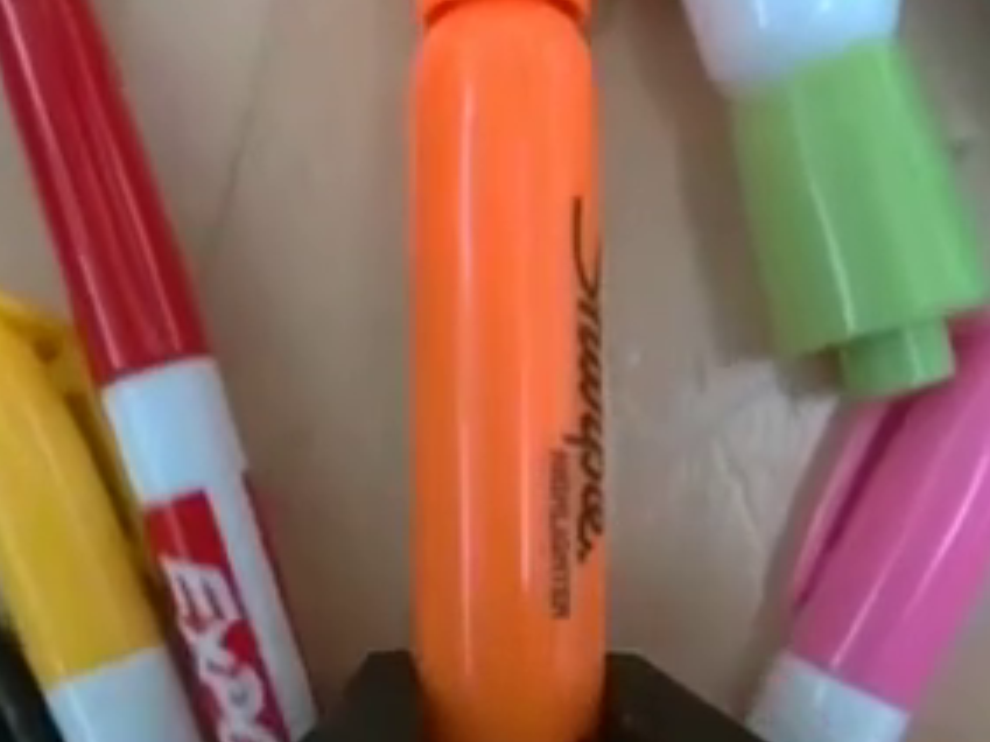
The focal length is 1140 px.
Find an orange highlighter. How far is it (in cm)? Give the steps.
Pixel: (508, 390)
Opposite edges: (412, 488), (601, 487)
Size in the image = √((601 − 412)² + (488 − 487)²) = 189 px
Real size ≈ 1.6 cm
Depth = focal length × real size / size in the image = 1140 × 1.6 / 189 = 9.7 cm
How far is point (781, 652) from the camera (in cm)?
10.5
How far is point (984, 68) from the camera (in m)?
0.105
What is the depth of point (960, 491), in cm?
10.0
